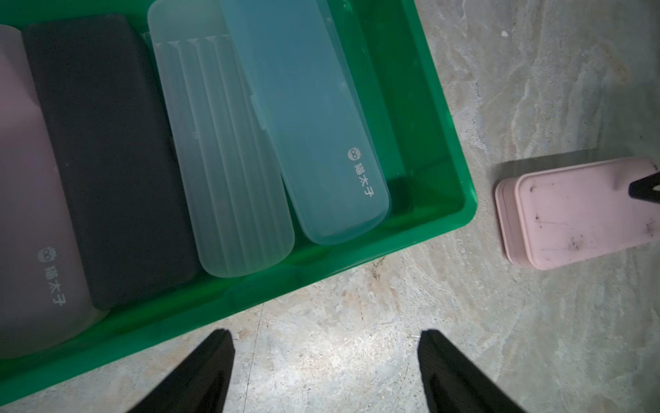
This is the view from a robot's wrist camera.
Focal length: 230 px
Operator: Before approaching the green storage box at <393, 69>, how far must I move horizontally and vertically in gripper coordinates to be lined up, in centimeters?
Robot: right 6.2, up 9.9
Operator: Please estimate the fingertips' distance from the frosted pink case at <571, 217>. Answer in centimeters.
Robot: 28.5
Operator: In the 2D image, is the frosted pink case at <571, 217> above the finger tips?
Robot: yes
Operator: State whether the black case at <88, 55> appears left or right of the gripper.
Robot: left
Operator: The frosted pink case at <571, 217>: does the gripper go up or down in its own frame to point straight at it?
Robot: down
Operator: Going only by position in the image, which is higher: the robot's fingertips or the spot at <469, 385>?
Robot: the robot's fingertips
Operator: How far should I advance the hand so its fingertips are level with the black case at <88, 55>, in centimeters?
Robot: 13.5
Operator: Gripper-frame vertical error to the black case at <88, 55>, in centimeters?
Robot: up 10.5
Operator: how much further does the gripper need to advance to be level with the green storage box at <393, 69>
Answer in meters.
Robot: 0.185
